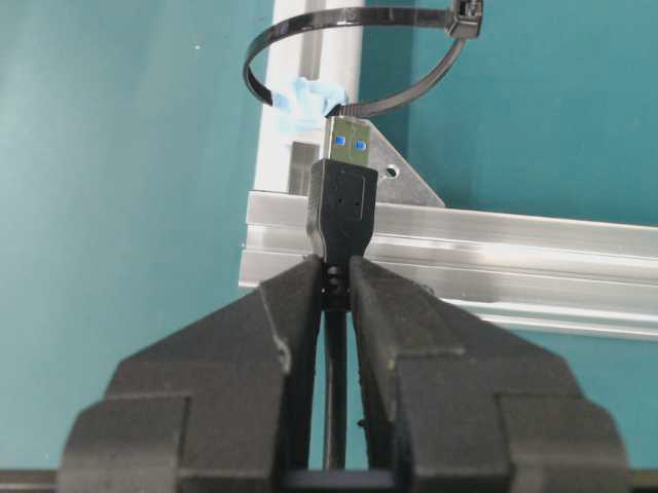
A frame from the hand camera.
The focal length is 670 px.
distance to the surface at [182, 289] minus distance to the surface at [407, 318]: 119 millimetres
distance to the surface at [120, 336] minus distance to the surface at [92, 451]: 146 millimetres
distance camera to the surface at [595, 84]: 245 millimetres
